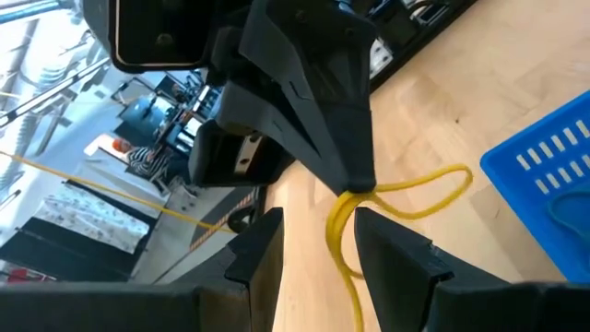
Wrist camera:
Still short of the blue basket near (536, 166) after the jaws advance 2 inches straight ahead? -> yes
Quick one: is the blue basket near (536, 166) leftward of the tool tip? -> no
